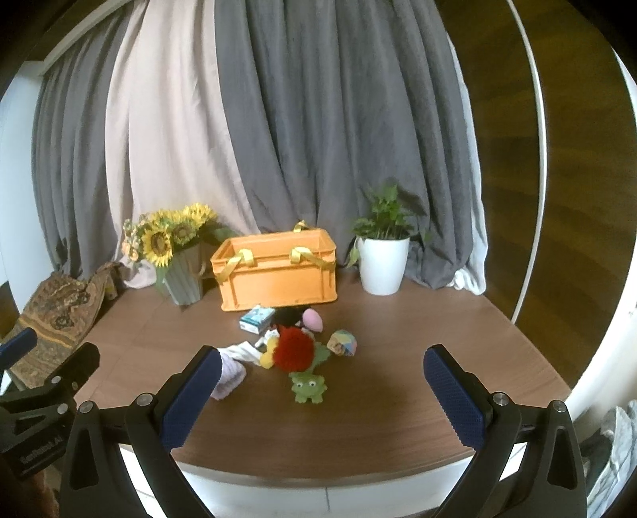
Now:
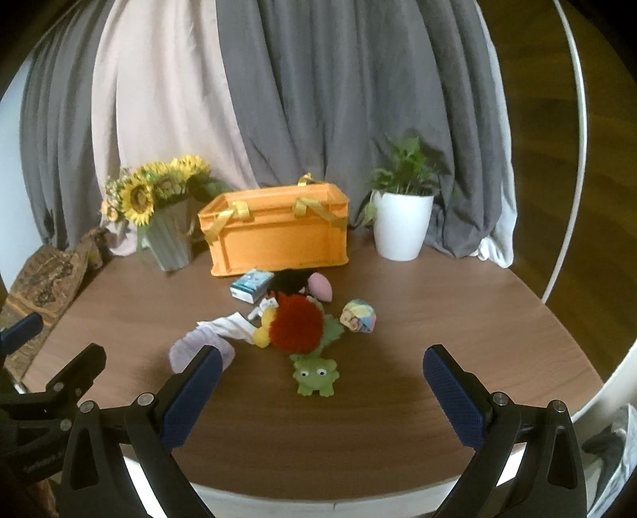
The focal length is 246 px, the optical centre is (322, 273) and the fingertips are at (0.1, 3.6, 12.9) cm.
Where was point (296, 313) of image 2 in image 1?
[293, 341]
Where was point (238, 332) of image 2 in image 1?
[248, 356]
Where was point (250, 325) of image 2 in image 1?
[257, 351]
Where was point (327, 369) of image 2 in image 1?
[317, 382]
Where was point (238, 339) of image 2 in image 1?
[248, 361]
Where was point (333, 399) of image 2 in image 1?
[322, 405]
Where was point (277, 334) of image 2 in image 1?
[279, 357]
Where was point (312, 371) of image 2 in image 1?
[305, 382]
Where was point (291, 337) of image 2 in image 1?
[289, 359]
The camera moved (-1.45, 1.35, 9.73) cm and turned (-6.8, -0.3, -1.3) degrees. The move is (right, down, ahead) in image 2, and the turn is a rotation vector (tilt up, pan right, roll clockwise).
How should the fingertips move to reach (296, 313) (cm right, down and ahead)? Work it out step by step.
Match in image 1: (293, 341)
Lens distortion: small
With the camera's turn undone = (293, 341) rotated by (6.8, 0.3, 1.3) degrees = (294, 310)
Shift in y = 310 - 313 = -3 px, too small to triangulate
Depth ≈ 30.4 cm
Right of the camera = (x - centre x) × depth / focal length = (296 - 322) × 30.4 / 246 = -3.2 cm
Down from the camera = (y - centre y) × depth / focal length = (313 - 273) × 30.4 / 246 = 4.9 cm
From the fingertips = (right, down, depth) - fingertips = (-3.2, 4.9, 30.4) - (0.1, 3.6, 12.9) = (-3.3, 1.3, 17.5) cm
Between the fingers? no
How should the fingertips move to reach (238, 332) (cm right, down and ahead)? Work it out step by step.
Match in image 1: (248, 356)
Lens distortion: too large to triangulate
Depth ≈ 33.7 cm
Right of the camera ≈ -12.2 cm
Down from the camera ≈ 8.6 cm
From the fingertips = (right, down, depth) - fingertips = (-12.2, 8.6, 33.7) - (0.1, 3.6, 12.9) = (-12.3, 5.0, 20.8) cm
Between the fingers? no
